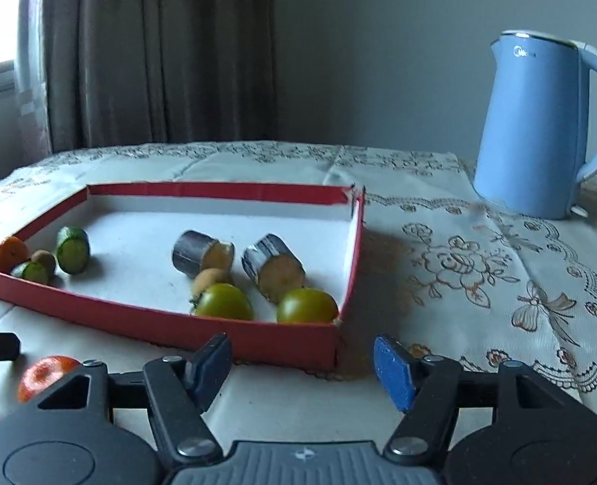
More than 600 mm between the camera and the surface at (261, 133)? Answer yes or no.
yes
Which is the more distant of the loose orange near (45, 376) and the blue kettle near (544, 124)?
It's the blue kettle.
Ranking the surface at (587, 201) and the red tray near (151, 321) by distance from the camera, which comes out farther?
I think the surface at (587, 201).
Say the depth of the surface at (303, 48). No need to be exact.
About 1180 mm from the camera.
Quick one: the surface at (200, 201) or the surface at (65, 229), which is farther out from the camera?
The surface at (200, 201) sits farther back.
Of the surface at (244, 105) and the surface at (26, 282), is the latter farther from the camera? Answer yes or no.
no
